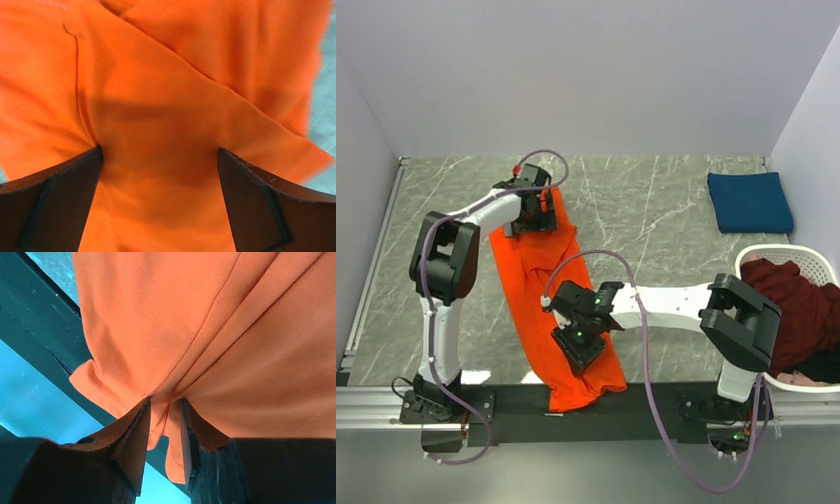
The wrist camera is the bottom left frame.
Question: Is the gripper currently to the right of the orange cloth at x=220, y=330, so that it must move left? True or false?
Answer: false

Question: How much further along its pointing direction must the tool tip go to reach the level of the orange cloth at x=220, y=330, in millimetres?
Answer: 10

